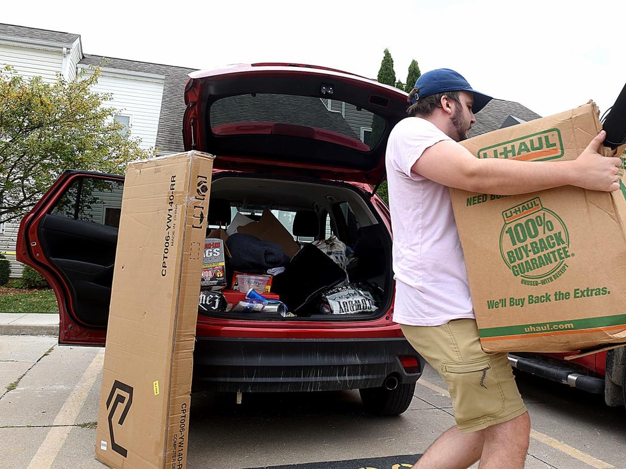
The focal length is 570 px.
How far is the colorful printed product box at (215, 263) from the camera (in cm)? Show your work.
Edges: (214, 237), (213, 287)
Physical size ≈ 31.9 cm
Size in pixels = √((214 - 213)² + (287 - 237)²) = 50 px
Distance from the camera = focal length × physical size / size in pixels = 570 × 31.9 / 50 = 363.7 cm
